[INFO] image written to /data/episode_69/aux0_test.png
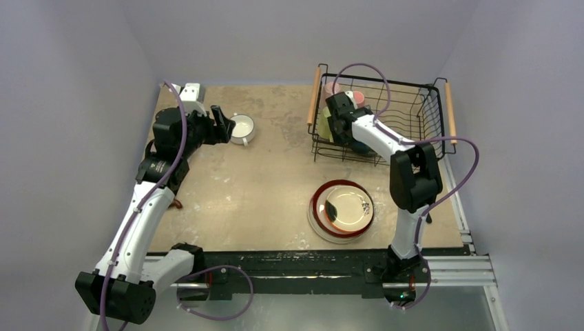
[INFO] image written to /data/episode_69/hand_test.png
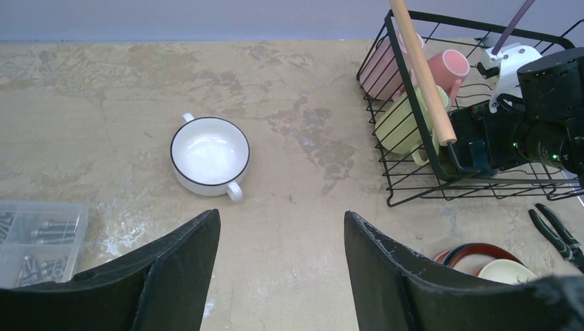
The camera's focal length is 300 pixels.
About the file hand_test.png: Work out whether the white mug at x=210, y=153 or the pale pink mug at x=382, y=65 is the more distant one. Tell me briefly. That's the pale pink mug.
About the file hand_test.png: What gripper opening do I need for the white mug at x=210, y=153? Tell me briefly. Around 10.7 centimeters across.
